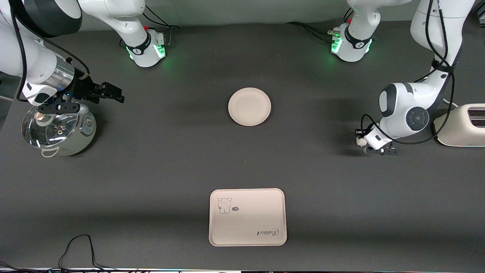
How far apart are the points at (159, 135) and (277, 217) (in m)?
0.631
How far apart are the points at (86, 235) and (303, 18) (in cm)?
143.7
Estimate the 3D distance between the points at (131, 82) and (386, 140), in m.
1.158
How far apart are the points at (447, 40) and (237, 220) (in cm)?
87.0
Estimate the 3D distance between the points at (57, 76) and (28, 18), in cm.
12.1
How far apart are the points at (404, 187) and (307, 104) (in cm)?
52.8
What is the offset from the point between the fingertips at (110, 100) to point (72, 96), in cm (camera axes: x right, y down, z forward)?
-2.6, 0.8, -13.2
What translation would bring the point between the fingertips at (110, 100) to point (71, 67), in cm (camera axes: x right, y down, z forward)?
0.3, -5.4, -17.8
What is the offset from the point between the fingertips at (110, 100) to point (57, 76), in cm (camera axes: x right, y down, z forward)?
-0.7, -2.4, -21.1
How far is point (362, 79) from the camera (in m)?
1.186
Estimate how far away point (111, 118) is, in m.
1.175
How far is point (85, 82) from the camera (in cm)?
63.3
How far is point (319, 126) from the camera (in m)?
1.114
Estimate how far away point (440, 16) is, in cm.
59.7
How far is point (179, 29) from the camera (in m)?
1.342
